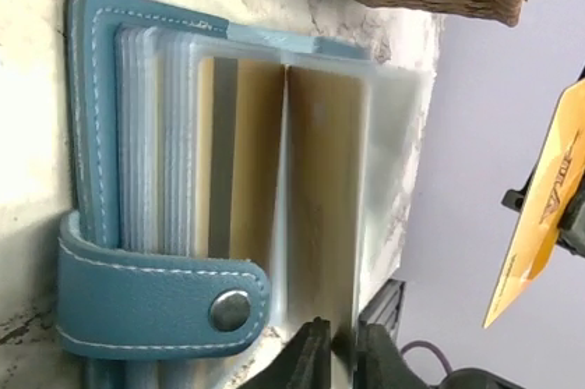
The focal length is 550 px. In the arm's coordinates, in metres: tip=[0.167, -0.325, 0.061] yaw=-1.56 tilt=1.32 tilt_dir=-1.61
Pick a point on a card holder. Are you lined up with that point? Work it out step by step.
Card holder: pixel (143, 304)
Spot straight below the gripper: (344, 335)
Gap right in the image ≈ -0.028 m
Gap up in the image ≈ 0.044 m
Image right, in the arm's axes = (cos(yaw), sin(yaw)) = (cos(-1.56), sin(-1.56)) = (0.011, -1.000)
Image up, in the arm's axes = (-sin(yaw), cos(yaw)) = (1.000, 0.011)
Move = gap right × image right + gap up × image up = -0.028 × (0.011, -1.000) + 0.044 × (1.000, 0.011) = (0.044, 0.028) m
Target = tip + move = (0.167, -0.325) + (0.044, 0.028) = (0.211, -0.297) m
Distance to move = √(0.044² + 0.028²) = 0.052 m
Lined up (within 0.02 m)? 0.052 ≥ 0.02, so no
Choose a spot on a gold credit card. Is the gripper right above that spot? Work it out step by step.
Gold credit card: pixel (582, 106)
Spot straight below the gripper: (344, 335)
Gap right in the image ≈ 0.071 m
Gap up in the image ≈ 0.032 m
Image right, in the arm's axes = (cos(yaw), sin(yaw)) = (cos(-1.56), sin(-1.56)) = (0.011, -1.000)
Image up, in the arm's axes = (-sin(yaw), cos(yaw)) = (1.000, 0.011)
Move = gap right × image right + gap up × image up = 0.071 × (0.011, -1.000) + 0.032 × (1.000, 0.011) = (0.033, -0.071) m
Target = tip + move = (0.167, -0.325) + (0.033, -0.071) = (0.200, -0.396) m
Distance to move = √(0.033² + (-0.071)²) = 0.078 m
Lined up (within 0.02 m)? 0.078 ≥ 0.02, so no
